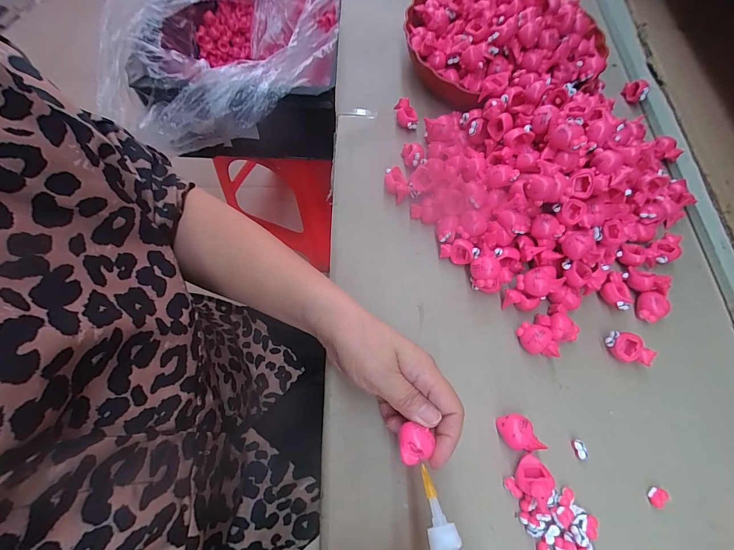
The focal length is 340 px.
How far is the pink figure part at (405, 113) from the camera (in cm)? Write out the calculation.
Edge pixels: (400, 97), (410, 130)
Physical size ≈ 4.0 cm
Size in the image = √((410 − 400)² + (130 − 97)²) = 34 px
Depth = focal length × physical size / size in the image = 340 × 4.0 / 34 = 40.0 cm
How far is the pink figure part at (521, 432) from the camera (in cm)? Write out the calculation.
Edge pixels: (496, 419), (546, 449)
Physical size ≈ 4.6 cm
Size in the image = √((546 − 496)² + (449 − 419)²) = 58 px
Depth = focal length × physical size / size in the image = 340 × 4.6 / 58 = 27.0 cm
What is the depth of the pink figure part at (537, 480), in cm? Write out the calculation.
Edge pixels: (520, 458), (551, 496)
Physical size ≈ 3.7 cm
Size in the image = √((551 − 520)² + (496 − 458)²) = 49 px
Depth = focal length × physical size / size in the image = 340 × 3.7 / 49 = 25.7 cm
